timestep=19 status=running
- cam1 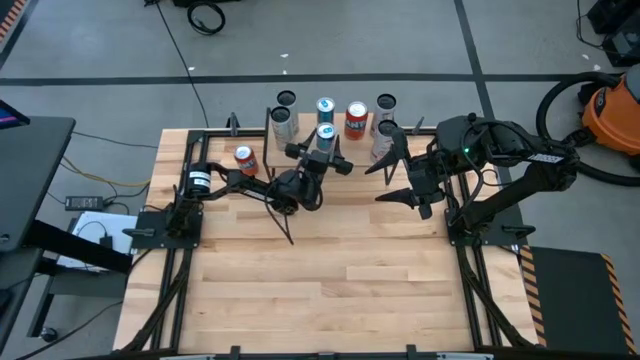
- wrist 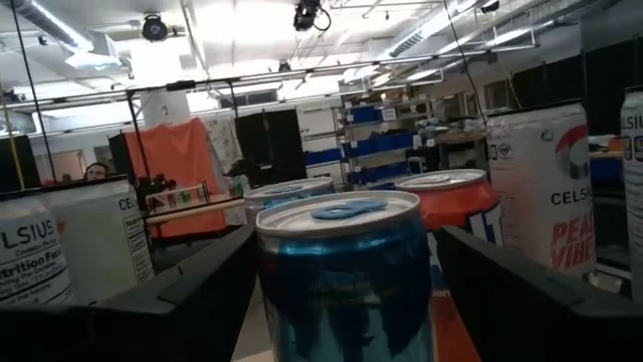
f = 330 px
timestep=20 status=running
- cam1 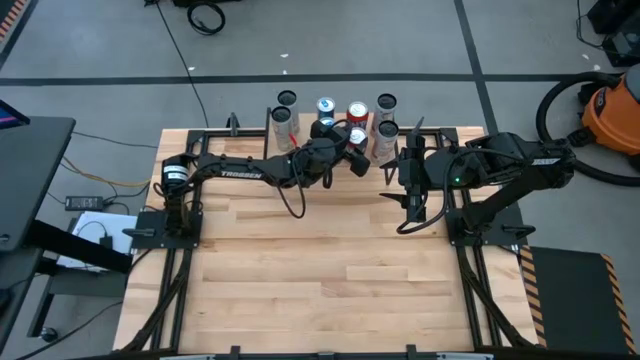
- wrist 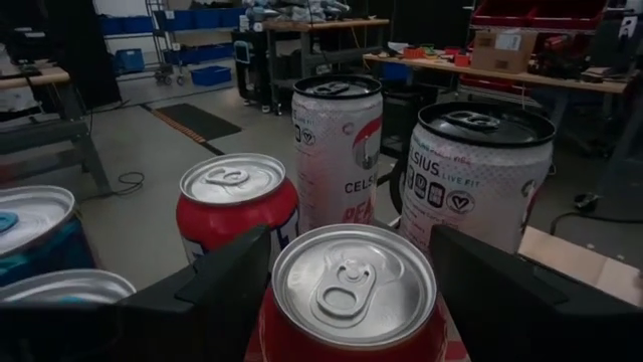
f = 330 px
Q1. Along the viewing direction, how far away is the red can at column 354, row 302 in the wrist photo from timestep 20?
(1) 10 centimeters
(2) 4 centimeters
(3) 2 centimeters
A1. 1

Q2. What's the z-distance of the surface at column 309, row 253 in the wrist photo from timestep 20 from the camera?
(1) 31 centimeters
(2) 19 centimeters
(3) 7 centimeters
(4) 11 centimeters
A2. 4

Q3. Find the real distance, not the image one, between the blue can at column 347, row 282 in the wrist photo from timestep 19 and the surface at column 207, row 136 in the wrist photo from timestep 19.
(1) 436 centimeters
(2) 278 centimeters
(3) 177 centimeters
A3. 1

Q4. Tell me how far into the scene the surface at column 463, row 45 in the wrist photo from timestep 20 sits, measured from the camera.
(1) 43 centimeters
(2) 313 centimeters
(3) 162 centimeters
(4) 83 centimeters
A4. 2

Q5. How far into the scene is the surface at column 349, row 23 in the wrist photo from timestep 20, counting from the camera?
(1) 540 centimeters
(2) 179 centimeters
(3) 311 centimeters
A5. 3

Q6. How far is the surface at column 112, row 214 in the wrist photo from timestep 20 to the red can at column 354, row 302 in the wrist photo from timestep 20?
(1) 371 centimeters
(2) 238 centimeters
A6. 2

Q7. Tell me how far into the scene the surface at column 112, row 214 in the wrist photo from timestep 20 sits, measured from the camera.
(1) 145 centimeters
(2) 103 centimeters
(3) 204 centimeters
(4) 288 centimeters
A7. 3

